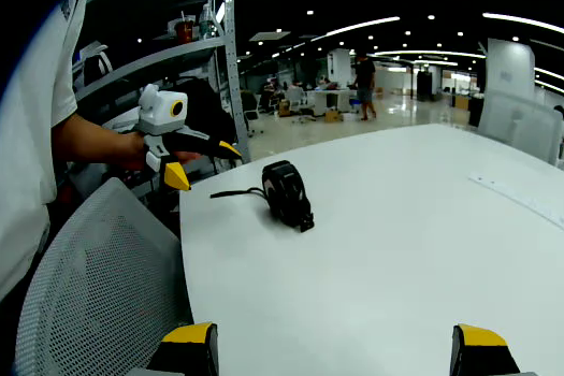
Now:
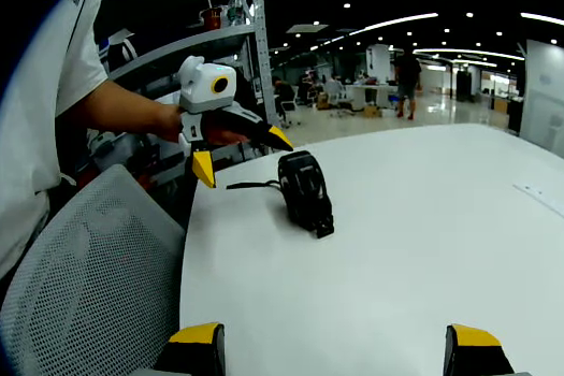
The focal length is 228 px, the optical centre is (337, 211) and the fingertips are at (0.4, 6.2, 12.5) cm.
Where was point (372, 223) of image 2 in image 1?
[346, 219]
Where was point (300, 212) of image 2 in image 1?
[284, 212]
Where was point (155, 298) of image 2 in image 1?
[158, 303]
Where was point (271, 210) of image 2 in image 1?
[255, 213]
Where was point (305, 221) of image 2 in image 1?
[289, 220]
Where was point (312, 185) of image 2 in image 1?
[294, 188]
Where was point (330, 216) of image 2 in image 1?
[310, 214]
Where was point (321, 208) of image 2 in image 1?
[303, 208]
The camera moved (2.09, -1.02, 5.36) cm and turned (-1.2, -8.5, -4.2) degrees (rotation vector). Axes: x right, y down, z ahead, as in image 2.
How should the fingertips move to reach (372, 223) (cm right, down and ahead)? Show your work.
Same point in image 1: (346, 219)
Lens distortion: small
With the camera's turn undone = (346, 219) rotated by (1.2, 8.5, 4.2) degrees = (380, 216)
Shift in x = 380 − 372 = 8 px, too small to triangulate
Estimated depth ≈ 29.9 cm
Right of the camera = (x − centre x) × depth ÷ focal length = (372 − 337) × 29.9 ÷ 228 = 4.6 cm
Down from the camera = (y − centre y) × depth ÷ focal length = (223 − 211) × 29.9 ÷ 228 = 1.6 cm
Offset = (right, down, depth) − fingertips = (4.6, 1.6, 29.9) − (0.4, 6.2, 12.5) = (4.2, -4.6, 17.4) cm
Between the fingers? no
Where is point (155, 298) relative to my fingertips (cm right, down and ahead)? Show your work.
Same point in image 1: (158, 303)
Lens distortion: too large to triangulate
Estimated depth ≈ 20.3 cm
Right of the camera ≈ -22.9 cm
Down from the camera ≈ 10.9 cm
Offset = (right, down, depth) − fingertips = (-22.9, 10.9, 20.3) − (0.4, 6.2, 12.5) = (-23.3, 4.7, 7.8) cm
Between the fingers? no
